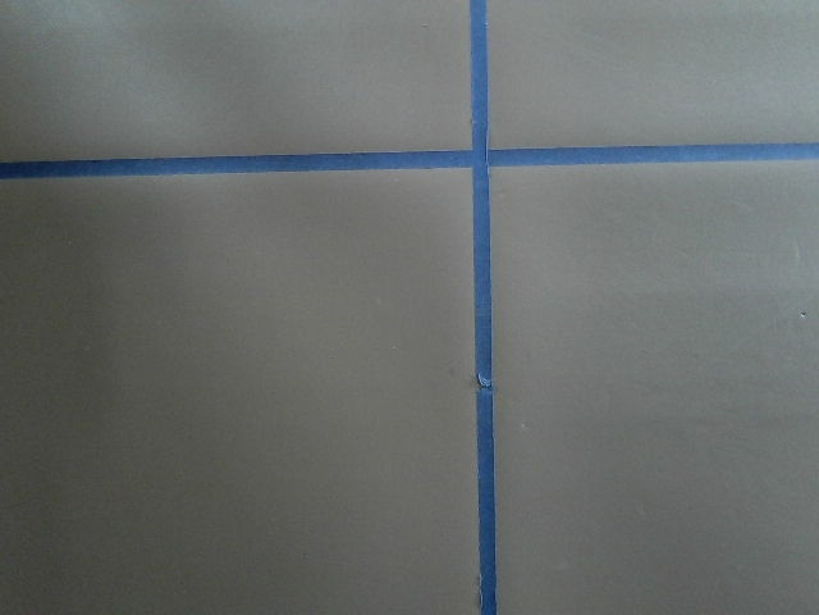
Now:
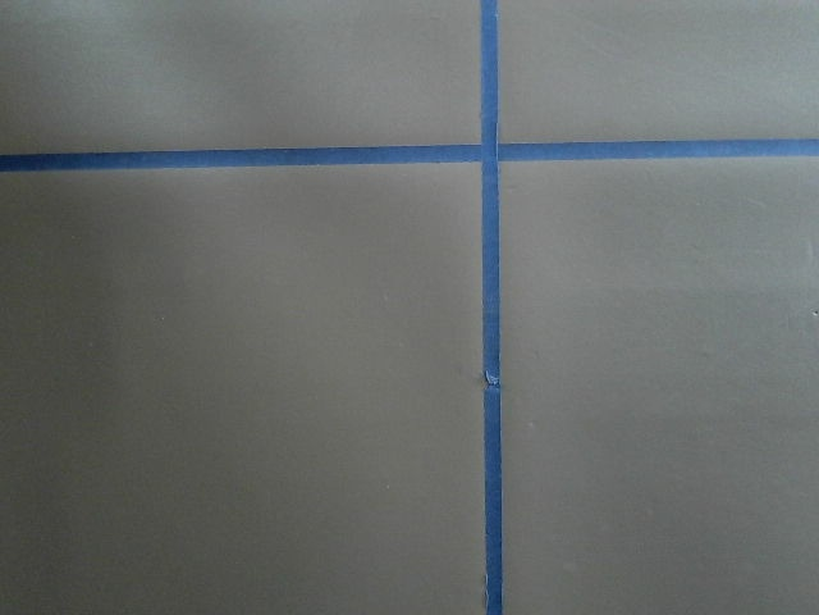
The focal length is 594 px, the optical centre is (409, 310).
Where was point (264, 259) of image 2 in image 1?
[258, 264]
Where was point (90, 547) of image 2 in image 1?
[87, 550]
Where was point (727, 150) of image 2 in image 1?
[714, 154]
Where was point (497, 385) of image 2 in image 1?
[489, 387]
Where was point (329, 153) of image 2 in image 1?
[322, 159]
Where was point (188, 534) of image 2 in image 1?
[184, 537]
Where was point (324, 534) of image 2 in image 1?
[319, 536]
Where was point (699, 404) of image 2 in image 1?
[689, 405]
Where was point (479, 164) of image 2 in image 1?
[469, 170]
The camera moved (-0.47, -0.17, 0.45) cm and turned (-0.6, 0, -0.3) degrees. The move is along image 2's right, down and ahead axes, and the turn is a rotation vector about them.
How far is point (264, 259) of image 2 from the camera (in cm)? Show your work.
Same point in image 1: (258, 264)
Lens distortion: small
Without the rotation = (258, 264) rotated by (0.6, 0, 0.3) degrees = (258, 257)
Parallax in x = 258 − 264 = -6 px, too small to triangulate
Depth ≈ 35.7 cm
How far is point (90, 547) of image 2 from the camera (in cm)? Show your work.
Same point in image 1: (87, 550)
Lens distortion: small
Without the rotation = (87, 550) rotated by (0.6, 0, 0.3) degrees = (87, 541)
Parallax in y = 541 − 547 = -6 px, too small to triangulate
Depth ≈ 36.3 cm
